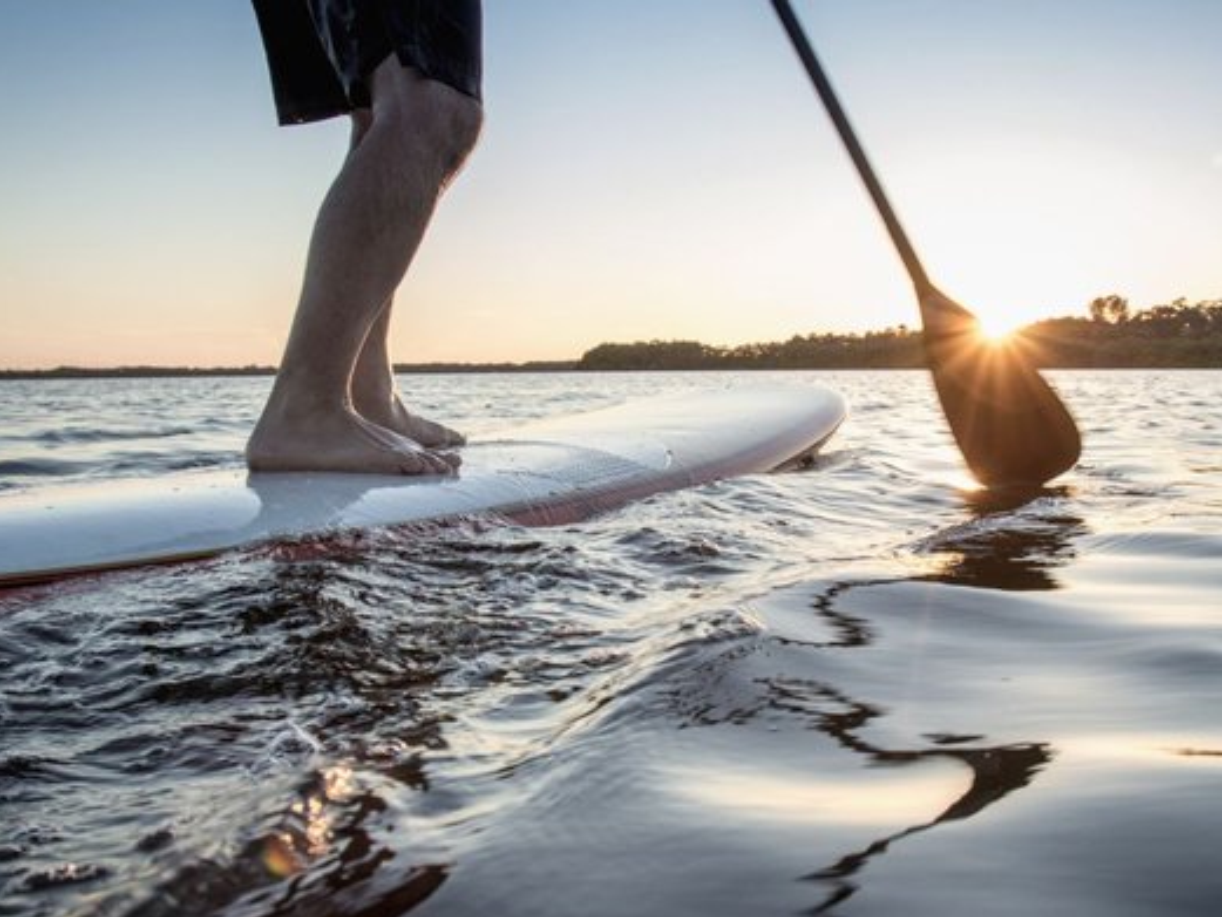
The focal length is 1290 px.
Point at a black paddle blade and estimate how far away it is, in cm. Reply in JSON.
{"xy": [995, 402], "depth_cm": 181.1}
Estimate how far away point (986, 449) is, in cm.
182.2
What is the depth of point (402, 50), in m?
1.382
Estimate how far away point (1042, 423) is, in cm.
177.2
